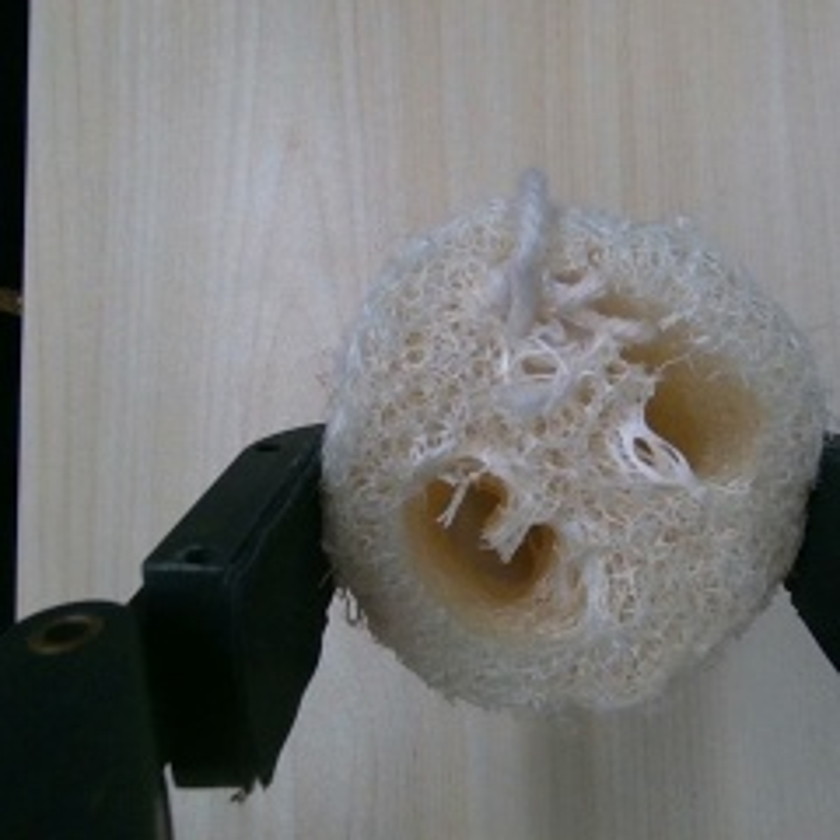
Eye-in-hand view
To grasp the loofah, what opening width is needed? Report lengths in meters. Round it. 0.06m
